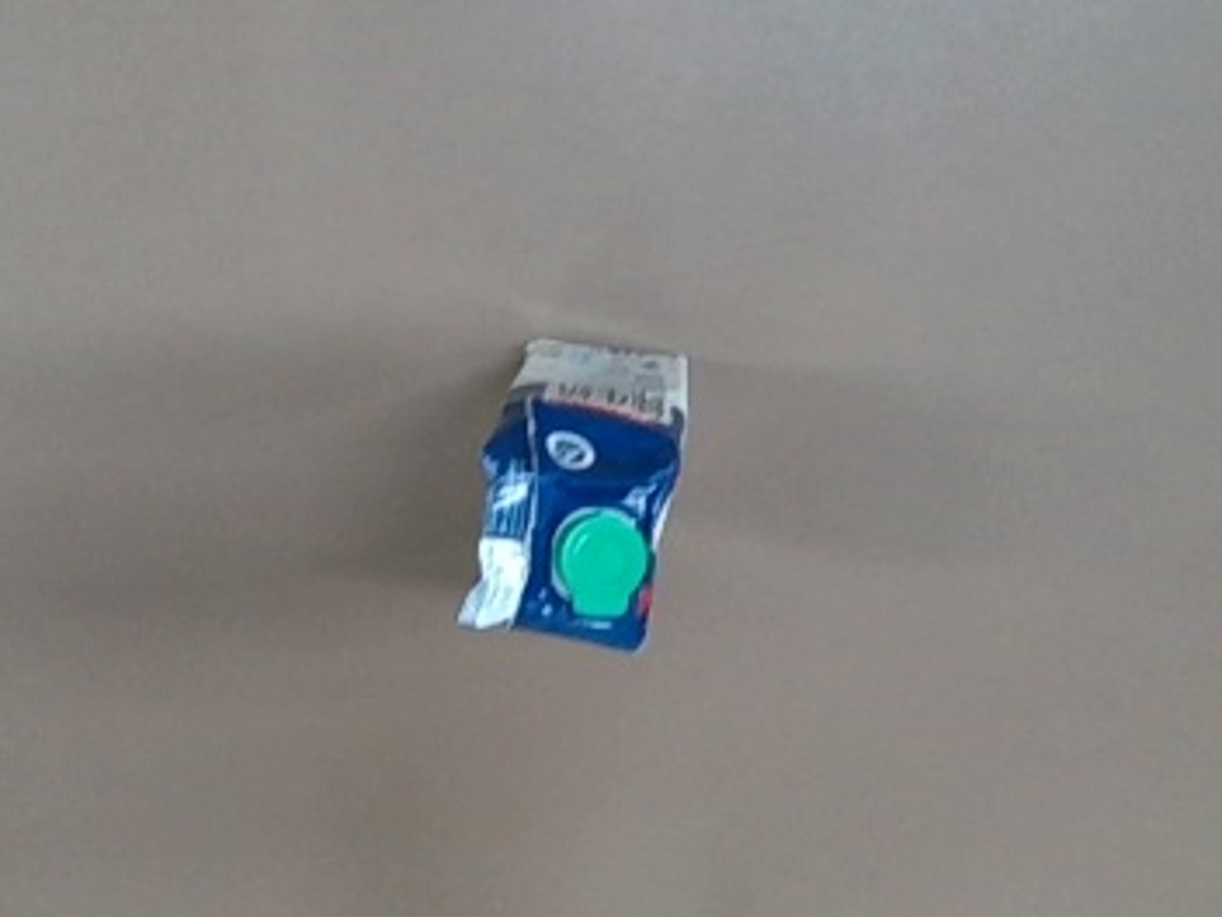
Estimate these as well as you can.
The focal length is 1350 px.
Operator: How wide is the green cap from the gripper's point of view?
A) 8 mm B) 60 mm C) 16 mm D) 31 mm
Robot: D
